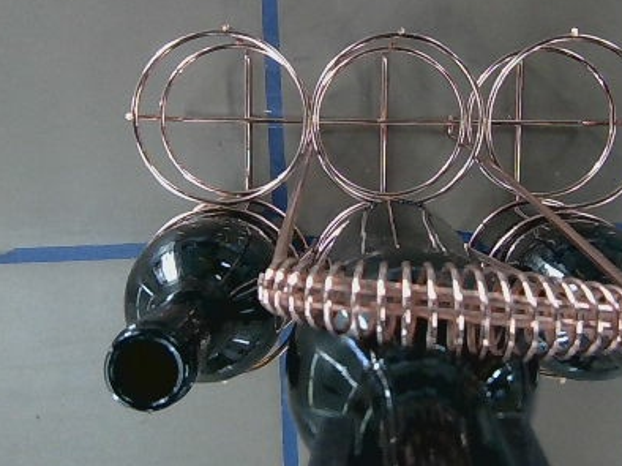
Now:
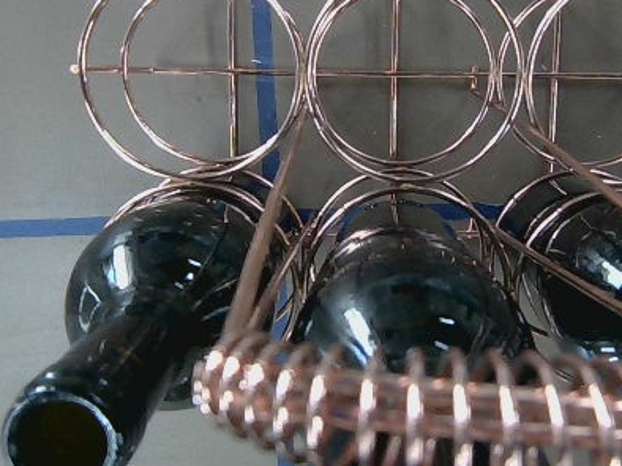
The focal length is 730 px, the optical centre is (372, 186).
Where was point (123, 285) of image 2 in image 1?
[172, 279]
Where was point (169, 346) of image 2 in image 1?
[212, 318]
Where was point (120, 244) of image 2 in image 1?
[167, 251]
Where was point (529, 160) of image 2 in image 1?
[494, 192]
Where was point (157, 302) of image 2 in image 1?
[200, 290]
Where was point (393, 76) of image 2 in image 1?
[383, 124]
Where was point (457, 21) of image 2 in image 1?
[435, 78]
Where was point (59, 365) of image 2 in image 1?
[142, 319]
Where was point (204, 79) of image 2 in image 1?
[224, 127]
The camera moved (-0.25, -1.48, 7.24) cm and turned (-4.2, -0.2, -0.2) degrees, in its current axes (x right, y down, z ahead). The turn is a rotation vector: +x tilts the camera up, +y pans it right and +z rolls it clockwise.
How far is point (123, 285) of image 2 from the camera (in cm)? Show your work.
In image 1: (172, 279)
Lens distortion: small
Corrected for the turn = (172, 279) rotated by (4.2, 0.2, 0.2) degrees = (176, 224)
Disparity in y = 224 − 285 = -61 px
Pixels from centre = 224 − 186 = 38 px
Depth = (focal length × move down − pixels from centre × move ahead) ÷ disparity = (730 × (-1.48) − 38 × 7.24) ÷ (-61) = (-1080.4 − 275.12) ÷ (-61) = -1355.52 ÷ (-61) = 22.2 cm
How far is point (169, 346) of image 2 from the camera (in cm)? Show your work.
In image 1: (212, 318)
Lens distortion: small
Corrected for the turn = (212, 318) rotated by (4.2, 0.2, 0.2) degrees = (216, 263)
Disparity in y = 263 − 346 = -83 px
Pixels from centre = 263 − 186 = 77 px
Depth = (focal length × move down − pixels from centre × move ahead) ÷ disparity = (730 × (-1.48) − 77 × 7.24) ÷ (-83) = (-1080.4 − 557.48) ÷ (-83) = -1637.88 ÷ (-83) = 19.7 cm
